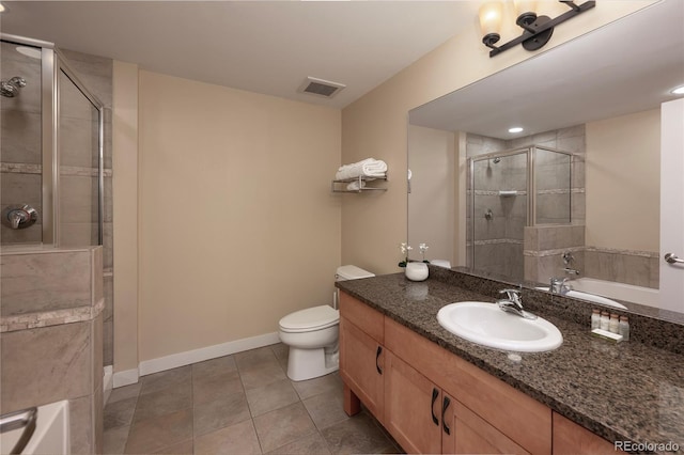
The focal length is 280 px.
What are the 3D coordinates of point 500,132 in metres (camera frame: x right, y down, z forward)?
(0.87, -0.52, 1.51)

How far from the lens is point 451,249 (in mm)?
1808

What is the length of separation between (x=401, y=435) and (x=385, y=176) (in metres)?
1.73

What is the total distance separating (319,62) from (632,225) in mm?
2026

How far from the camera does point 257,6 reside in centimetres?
149

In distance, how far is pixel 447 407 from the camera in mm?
1016

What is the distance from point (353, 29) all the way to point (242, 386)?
8.36 ft

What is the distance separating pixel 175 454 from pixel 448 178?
223cm

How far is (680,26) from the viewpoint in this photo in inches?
36.8

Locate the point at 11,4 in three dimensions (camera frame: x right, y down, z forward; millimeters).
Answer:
(-1762, -1187, 1466)

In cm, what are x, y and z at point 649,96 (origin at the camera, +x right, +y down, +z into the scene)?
(113, -48, 102)

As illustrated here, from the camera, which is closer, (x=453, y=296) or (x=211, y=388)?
(x=453, y=296)

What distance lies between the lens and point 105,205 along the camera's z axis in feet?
6.64

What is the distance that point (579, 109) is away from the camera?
1.19m

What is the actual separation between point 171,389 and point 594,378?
245 centimetres

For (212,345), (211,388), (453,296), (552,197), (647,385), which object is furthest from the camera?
(212,345)

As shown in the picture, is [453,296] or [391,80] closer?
[453,296]

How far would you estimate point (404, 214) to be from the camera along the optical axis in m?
2.14

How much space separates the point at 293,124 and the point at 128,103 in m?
1.31

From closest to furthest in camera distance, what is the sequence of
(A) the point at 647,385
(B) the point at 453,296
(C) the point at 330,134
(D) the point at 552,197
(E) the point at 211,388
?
(A) the point at 647,385, (D) the point at 552,197, (B) the point at 453,296, (E) the point at 211,388, (C) the point at 330,134

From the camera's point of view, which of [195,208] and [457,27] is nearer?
[457,27]

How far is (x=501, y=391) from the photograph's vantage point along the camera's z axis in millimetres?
827

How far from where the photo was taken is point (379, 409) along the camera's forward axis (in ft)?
4.62
